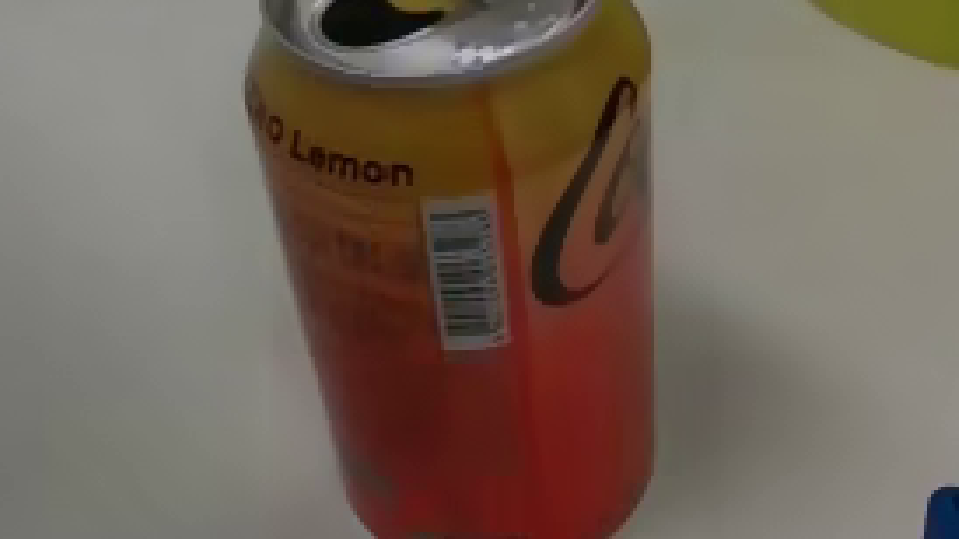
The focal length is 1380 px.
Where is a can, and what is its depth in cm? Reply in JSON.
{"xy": [456, 145], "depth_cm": 19.8}
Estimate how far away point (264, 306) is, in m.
0.34
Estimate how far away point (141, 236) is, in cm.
36.1
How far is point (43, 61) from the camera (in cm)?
43.2
